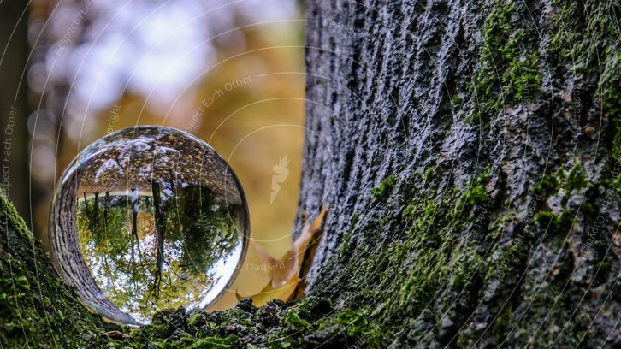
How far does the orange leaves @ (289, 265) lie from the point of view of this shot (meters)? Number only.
0.320
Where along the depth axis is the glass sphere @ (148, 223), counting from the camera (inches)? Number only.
9.9
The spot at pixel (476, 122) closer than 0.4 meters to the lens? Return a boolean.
true
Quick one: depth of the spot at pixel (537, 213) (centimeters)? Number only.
21.4
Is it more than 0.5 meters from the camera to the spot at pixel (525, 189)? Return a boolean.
false
